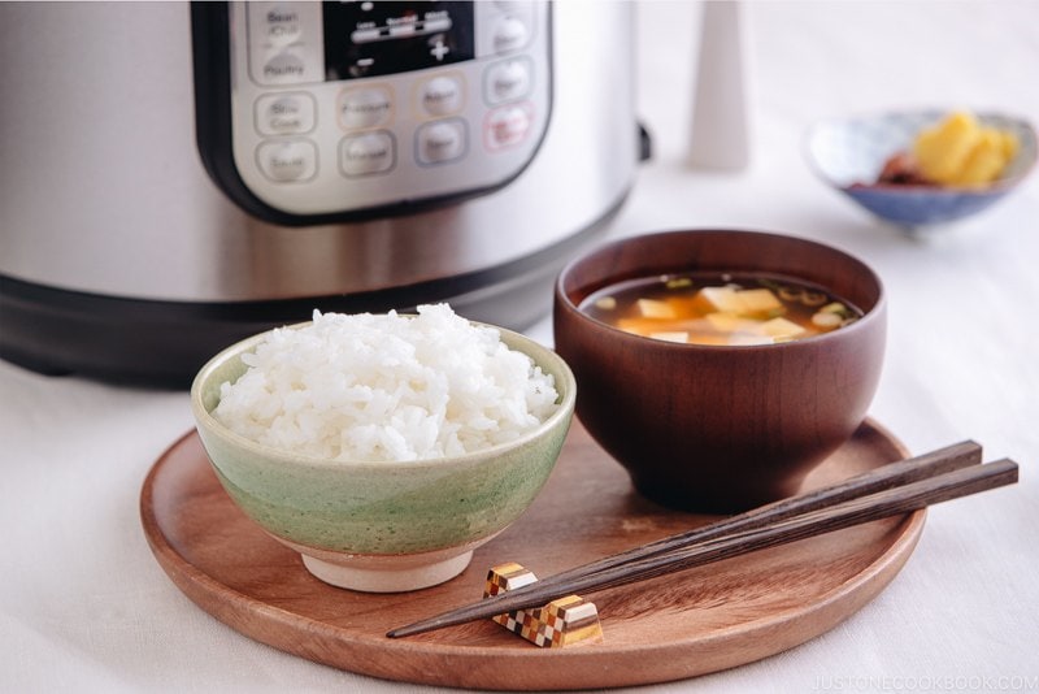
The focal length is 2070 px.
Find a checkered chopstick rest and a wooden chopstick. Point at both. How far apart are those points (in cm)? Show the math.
Checkered chopstick rest: at (546, 617), depth ≈ 60.9 cm
Wooden chopstick: at (761, 530), depth ≈ 65.0 cm
Offset in the image plane ≈ 7.2 cm
Depth offset = 65.0 − 60.9 = 4.1 cm
Total distance = √(offset in the image plane² + depth offset²) = √(7.2² + 4.1²) = 8.3 cm
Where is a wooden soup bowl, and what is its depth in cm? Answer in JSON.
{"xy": [720, 389], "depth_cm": 65.6}
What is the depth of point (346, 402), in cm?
61.7
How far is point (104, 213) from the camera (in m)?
0.75
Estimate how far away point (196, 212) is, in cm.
75.3
